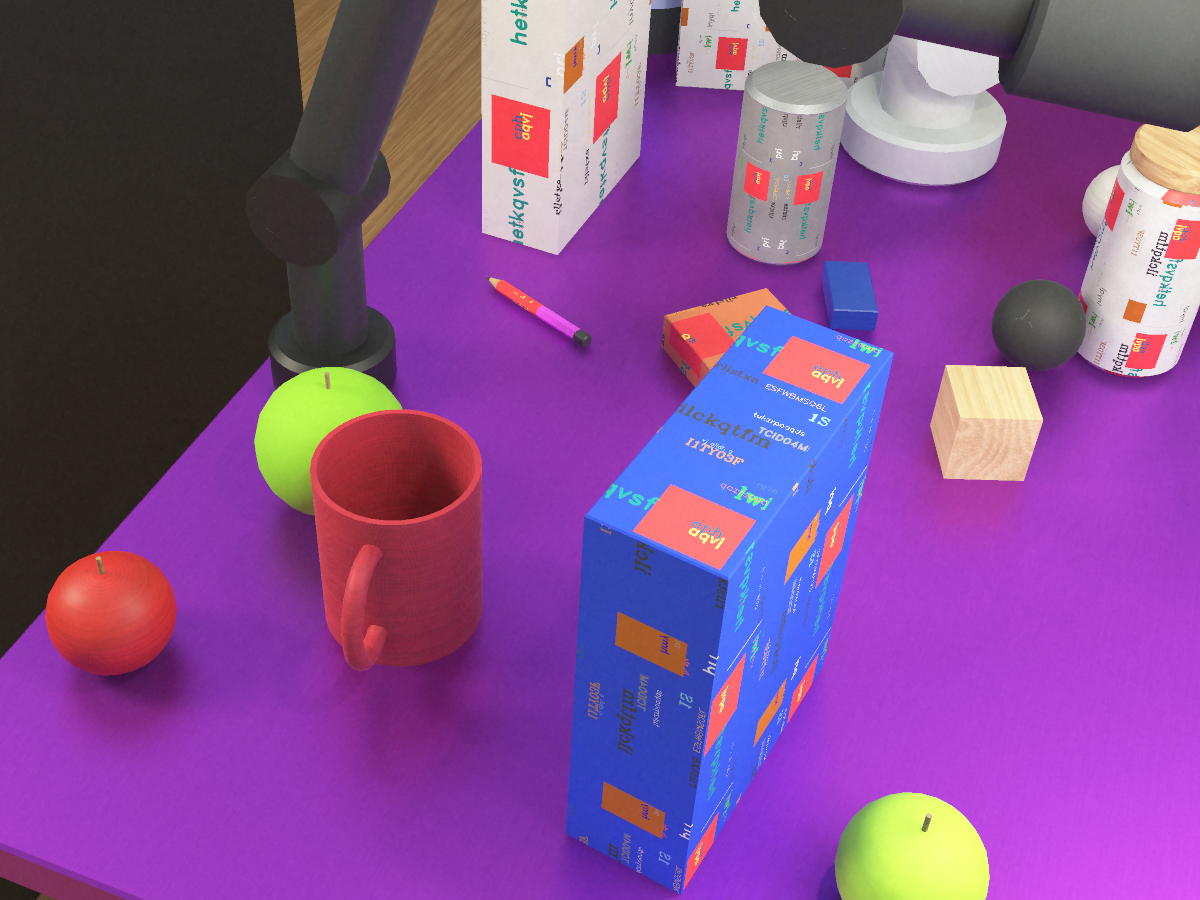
How much farther from the camera is the can near (785, 161) than the mug near (399, 556)? I need it in centimetres. Just the number.
26.7
Please report the distance between the lens and the point at (798, 549). I need it in centimetres. Just the number.
62.3
Of the pencil near (541, 312) and the box near (716, 589), which is a longer way from the camera?
pencil
